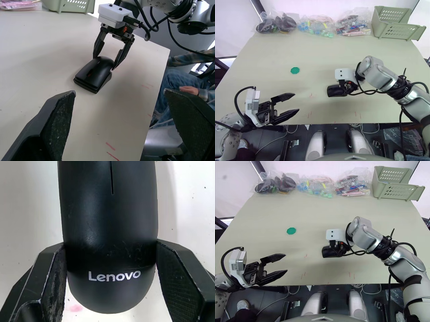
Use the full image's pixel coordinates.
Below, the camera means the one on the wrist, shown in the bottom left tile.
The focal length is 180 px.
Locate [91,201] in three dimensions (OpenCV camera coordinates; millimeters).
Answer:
(-8, -20, 90)

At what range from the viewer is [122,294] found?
9.5cm

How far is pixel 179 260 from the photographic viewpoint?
0.076 meters

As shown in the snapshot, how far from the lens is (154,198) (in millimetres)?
104

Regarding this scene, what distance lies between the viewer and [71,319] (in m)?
0.127

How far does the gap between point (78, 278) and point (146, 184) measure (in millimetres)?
63

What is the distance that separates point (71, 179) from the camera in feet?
0.306

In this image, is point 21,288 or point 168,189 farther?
point 168,189

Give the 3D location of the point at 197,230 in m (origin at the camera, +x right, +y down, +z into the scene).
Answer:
(0.059, -0.008, 0.121)

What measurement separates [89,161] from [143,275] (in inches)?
2.61

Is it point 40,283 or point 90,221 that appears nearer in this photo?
point 40,283

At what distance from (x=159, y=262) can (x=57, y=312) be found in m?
0.060

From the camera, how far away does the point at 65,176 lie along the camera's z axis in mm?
95

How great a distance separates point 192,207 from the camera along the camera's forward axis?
119 millimetres

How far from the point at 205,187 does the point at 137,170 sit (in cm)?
5.3

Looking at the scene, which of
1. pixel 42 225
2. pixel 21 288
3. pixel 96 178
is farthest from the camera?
pixel 42 225

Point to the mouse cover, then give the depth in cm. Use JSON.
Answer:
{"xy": [106, 213], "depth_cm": 9.0}

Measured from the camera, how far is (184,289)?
0.071m
